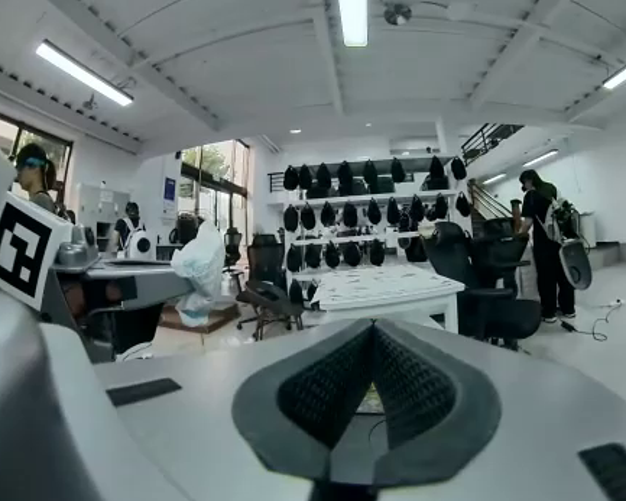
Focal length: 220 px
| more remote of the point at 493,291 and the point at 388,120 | the point at 388,120 |
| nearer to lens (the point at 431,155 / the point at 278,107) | the point at 431,155 |
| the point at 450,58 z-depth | 1.49 meters |
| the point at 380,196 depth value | 2.12 meters |
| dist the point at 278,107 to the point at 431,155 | 2.29 meters |
